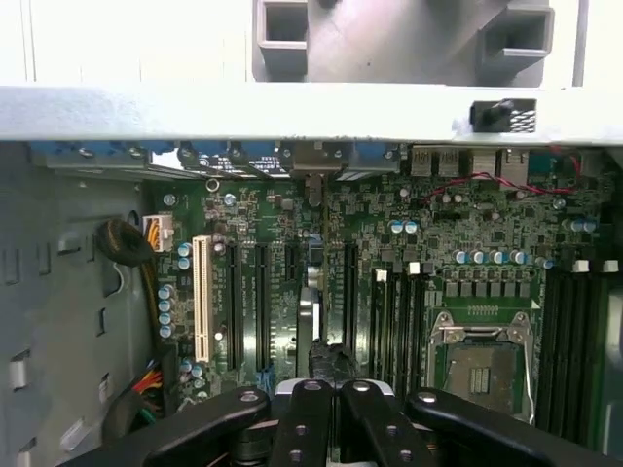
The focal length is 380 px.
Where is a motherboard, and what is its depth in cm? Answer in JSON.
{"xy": [426, 262], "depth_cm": 26.8}
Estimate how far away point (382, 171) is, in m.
0.165
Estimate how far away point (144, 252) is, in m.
0.222
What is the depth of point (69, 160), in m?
0.154
